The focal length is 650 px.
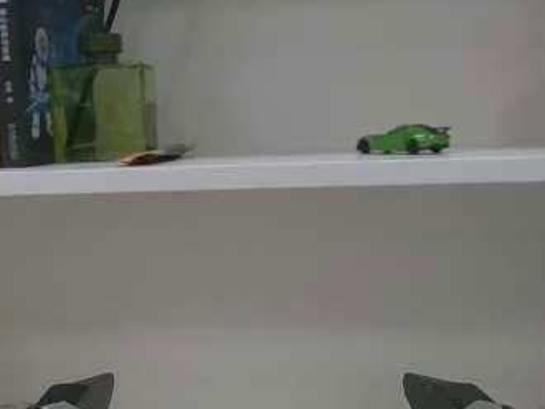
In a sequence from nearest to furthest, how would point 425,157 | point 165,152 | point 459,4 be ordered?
point 425,157, point 165,152, point 459,4

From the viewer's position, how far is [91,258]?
2.434ft

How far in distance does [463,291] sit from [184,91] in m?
0.380

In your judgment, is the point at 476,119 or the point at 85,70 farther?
the point at 476,119

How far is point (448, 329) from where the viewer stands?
0.739m

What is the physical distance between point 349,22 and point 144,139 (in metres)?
0.261

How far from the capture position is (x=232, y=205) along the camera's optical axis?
2.394 ft

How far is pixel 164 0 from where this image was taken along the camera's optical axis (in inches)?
27.82

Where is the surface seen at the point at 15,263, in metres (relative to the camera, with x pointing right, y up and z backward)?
(-0.304, -0.069, -0.745)

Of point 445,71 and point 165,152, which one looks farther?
point 445,71

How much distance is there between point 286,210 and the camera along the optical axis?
2.391 ft

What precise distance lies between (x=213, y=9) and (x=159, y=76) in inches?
3.67

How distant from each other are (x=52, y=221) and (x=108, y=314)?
0.126 m

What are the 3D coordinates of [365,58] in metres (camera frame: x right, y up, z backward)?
(0.098, 0.155, -0.707)

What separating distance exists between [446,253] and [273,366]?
0.771 ft

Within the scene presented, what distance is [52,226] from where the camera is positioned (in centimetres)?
73.9

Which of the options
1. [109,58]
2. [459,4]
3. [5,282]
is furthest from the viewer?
[5,282]

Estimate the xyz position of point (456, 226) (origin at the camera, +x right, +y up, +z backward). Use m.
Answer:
(0.200, -0.025, -0.726)

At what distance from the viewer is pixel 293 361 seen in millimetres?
750

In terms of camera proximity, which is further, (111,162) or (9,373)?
(9,373)

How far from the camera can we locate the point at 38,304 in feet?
2.461

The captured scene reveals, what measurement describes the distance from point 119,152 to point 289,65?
0.221 metres

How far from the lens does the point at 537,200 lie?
0.721 meters
